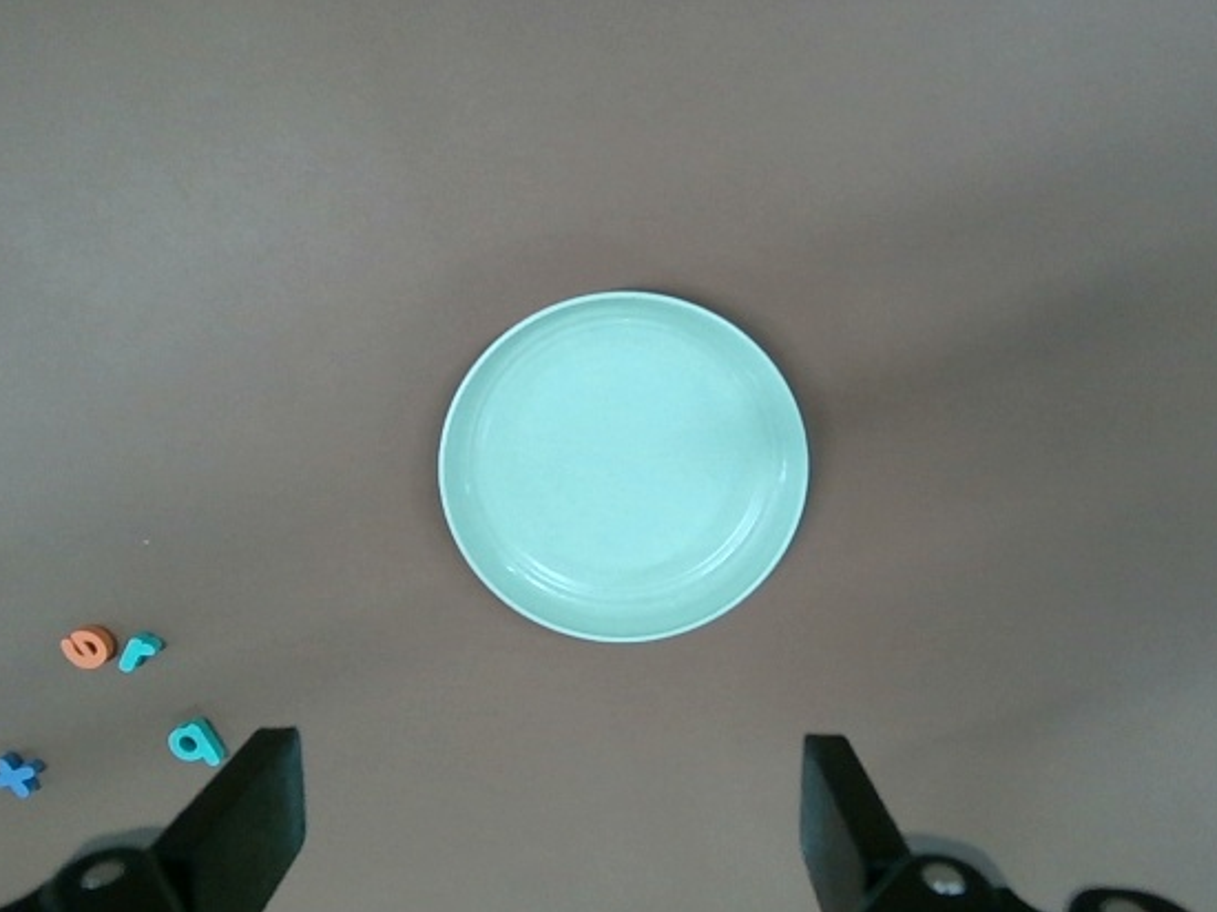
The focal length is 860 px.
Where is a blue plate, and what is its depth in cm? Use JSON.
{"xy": [622, 450], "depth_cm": 47.8}
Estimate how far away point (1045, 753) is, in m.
0.541
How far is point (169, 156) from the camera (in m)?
0.434
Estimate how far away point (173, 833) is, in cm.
11.6
